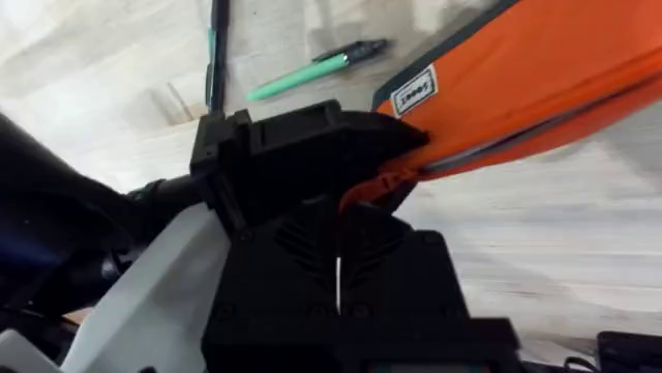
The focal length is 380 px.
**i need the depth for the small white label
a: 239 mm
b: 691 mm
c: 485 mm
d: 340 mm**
a

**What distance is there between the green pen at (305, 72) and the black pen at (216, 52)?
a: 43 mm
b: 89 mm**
b

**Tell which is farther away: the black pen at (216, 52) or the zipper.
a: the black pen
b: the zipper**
a

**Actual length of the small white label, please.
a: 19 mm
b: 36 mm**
b

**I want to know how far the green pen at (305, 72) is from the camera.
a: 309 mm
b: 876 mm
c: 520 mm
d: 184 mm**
a

